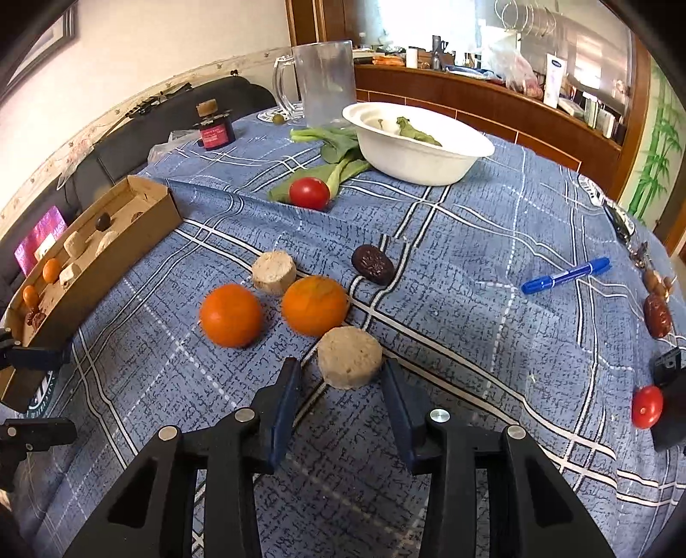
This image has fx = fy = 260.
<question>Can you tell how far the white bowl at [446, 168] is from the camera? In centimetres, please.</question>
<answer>The depth is 19.3 cm.</answer>
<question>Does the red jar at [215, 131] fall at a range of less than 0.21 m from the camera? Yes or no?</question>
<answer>No</answer>
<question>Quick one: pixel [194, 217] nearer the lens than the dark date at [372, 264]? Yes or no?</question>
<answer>No</answer>
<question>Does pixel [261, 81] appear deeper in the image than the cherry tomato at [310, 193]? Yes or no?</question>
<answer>Yes</answer>
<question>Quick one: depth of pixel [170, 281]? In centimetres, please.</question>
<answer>It's about 17.3 cm away.</answer>
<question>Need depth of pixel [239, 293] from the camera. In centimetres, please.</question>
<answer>Estimated at 12.9 cm.</answer>
